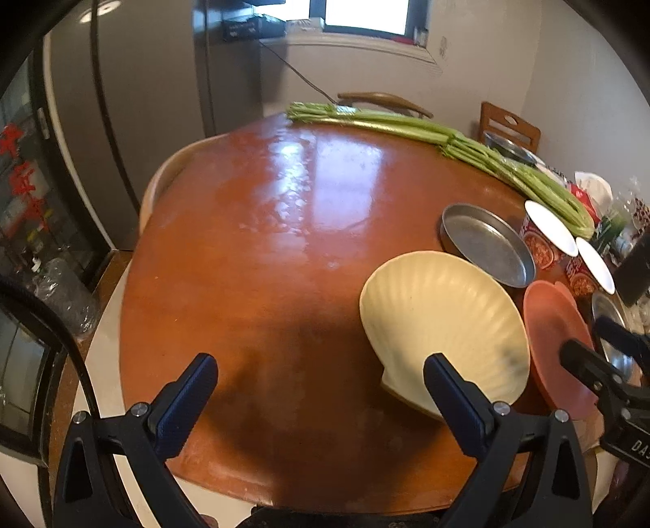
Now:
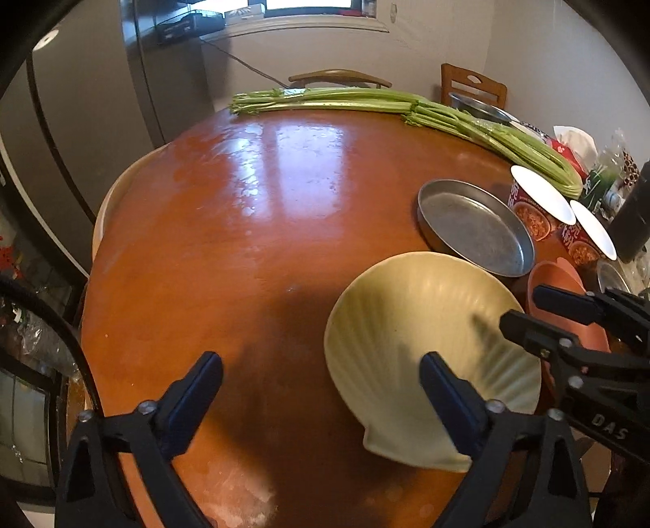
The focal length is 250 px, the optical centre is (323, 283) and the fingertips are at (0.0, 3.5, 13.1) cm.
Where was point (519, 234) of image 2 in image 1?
[524, 257]
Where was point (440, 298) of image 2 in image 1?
[451, 290]
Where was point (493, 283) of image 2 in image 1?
[496, 288]
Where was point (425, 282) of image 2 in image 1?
[440, 276]
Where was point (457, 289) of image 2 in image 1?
[466, 286]
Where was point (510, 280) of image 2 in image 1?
[511, 289]
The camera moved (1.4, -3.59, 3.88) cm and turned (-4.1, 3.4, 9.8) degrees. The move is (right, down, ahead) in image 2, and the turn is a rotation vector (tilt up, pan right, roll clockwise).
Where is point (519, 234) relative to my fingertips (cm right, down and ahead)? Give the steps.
Match in image 1: (524, 257)
Lens distortion: too large to triangulate
Depth by eye ≈ 20.9 cm
Right of the camera ≈ 21.8 cm
Down from the camera ≈ -5.5 cm
From the fingertips = (right, down, depth) − fingertips = (21.8, -5.5, 20.9) − (0.0, 3.5, 13.1) = (21.8, -9.0, 7.8) cm
Between the fingers? no
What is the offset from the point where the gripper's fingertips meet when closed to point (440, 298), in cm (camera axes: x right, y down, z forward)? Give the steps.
Match in image 1: (451, 290)
Lens distortion: small
Corrected for the turn = (451, 290) rotated by (4.1, -3.4, -9.8) degrees = (431, 252)
Parallax in y = 252 − 298 = -46 px
Pixels from centre = 252 − 283 = -31 px
Depth = (focal length × move down − pixels from centre × move ahead) ÷ parallax = (250 × (-3.59) − (-31) × 3.88) ÷ (-46) = (-897.5 − (-120.28)) ÷ (-46) = -777.22 ÷ (-46) = 16.9 cm
Right of the camera ≈ 8.7 cm
Down from the camera ≈ 1.1 cm
From the fingertips = (right, down, depth) − fingertips = (8.7, 1.1, 16.9) − (0.0, 3.5, 13.1) = (8.7, -2.4, 3.8) cm
Between the fingers? no
